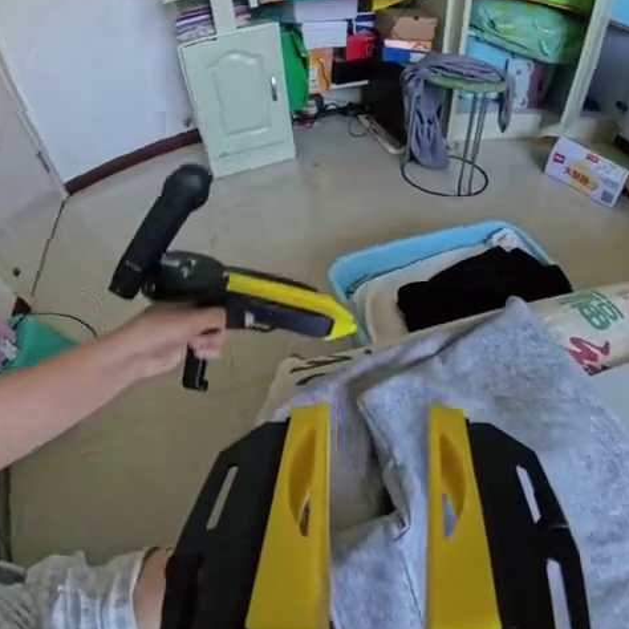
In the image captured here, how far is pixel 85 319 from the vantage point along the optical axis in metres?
2.01

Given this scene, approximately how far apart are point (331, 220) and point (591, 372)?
1759mm

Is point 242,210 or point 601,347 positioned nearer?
point 601,347

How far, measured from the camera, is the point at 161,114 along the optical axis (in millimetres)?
2948

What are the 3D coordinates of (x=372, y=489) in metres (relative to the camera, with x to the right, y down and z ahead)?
(0.084, 0.264, 0.527)

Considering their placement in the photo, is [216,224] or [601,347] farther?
[216,224]

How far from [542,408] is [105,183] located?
3576mm

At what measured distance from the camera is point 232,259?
208.8 centimetres

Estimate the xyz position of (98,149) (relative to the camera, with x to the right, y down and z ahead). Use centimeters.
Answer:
(-186.4, -150.4, 297.1)

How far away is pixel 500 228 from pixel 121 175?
9.937ft

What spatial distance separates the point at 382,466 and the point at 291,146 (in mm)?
2599

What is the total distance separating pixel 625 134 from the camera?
2652mm

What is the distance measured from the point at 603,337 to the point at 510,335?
24.6 cm

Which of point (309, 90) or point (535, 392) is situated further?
point (309, 90)

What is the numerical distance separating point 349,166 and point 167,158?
5.134ft

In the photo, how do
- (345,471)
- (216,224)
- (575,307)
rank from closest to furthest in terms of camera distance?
(345,471) < (575,307) < (216,224)

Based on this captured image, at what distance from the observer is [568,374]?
1.970 ft

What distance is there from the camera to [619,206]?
217.6 cm

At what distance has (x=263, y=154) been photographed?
8.782 ft

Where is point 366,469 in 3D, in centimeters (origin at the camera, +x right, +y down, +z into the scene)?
(7.8, 23.8, 54.7)

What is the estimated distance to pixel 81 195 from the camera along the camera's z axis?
9.929 ft

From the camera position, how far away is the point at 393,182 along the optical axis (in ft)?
7.92

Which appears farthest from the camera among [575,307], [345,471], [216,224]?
[216,224]
